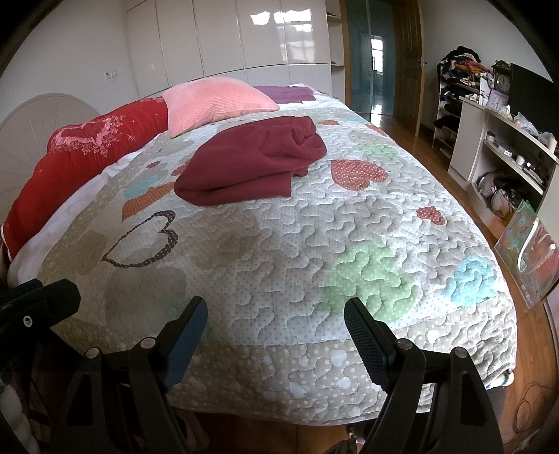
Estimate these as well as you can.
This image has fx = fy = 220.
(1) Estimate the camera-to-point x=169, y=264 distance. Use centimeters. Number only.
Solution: 21.3
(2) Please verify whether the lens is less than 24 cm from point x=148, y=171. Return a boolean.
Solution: False
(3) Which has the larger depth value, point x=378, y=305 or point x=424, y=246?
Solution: point x=424, y=246
